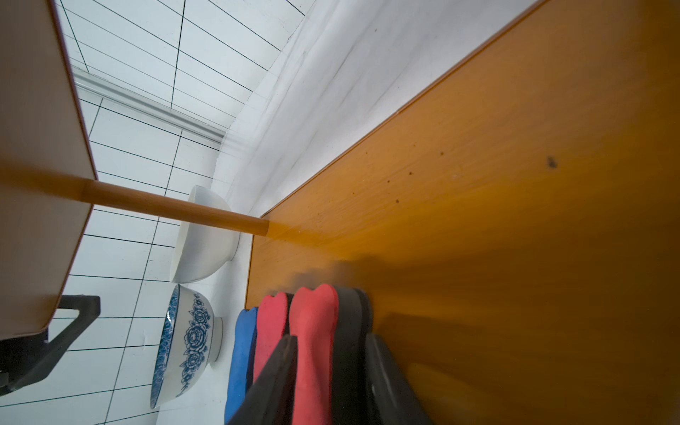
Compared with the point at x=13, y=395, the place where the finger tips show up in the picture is higher.
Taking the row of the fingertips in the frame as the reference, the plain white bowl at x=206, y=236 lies above it.
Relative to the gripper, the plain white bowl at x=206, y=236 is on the left.
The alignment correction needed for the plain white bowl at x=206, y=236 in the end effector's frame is 14.8 cm left and 5.9 cm down.
